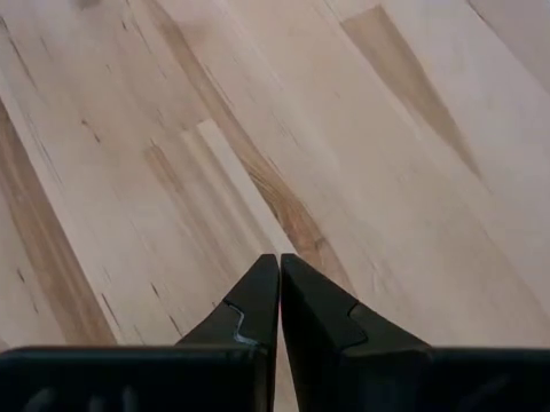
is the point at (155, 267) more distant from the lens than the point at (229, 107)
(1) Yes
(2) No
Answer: 2
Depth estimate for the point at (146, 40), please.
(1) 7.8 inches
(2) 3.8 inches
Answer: 1
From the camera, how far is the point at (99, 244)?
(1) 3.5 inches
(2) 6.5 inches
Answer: 2
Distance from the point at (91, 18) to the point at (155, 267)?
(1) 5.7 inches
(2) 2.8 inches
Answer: 1
